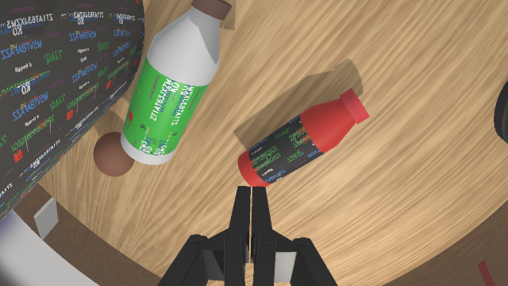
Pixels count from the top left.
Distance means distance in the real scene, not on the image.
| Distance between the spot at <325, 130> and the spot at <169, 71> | 13.1 centimetres |
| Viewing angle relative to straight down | 31 degrees |
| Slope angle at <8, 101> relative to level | 88 degrees |
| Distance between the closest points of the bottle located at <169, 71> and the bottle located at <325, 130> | 6.1 centimetres |
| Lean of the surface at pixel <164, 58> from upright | 84 degrees |
